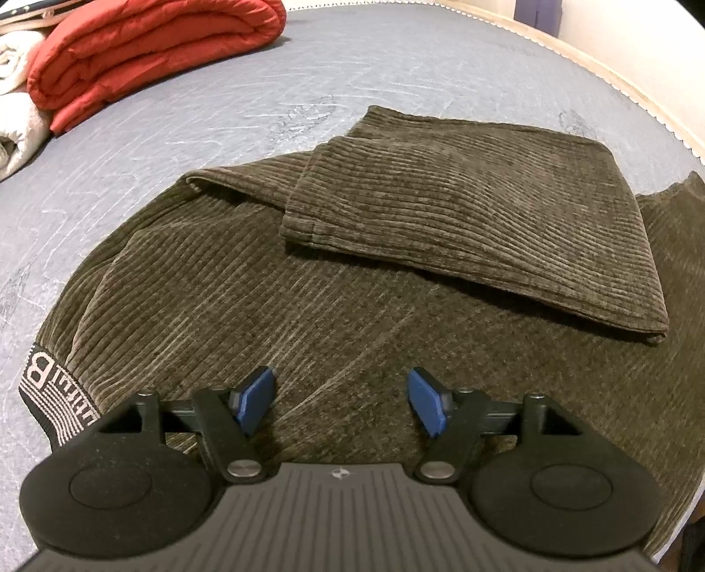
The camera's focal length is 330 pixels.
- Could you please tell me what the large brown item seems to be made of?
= Ribbed, corduroy-like fabric
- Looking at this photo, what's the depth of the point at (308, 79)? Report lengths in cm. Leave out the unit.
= 44.8
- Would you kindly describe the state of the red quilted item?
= The red quilted item is folded up in thick layers.
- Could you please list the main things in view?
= Brown ribbed garment, red quilted item, white fabric items, grey surface, black gripper
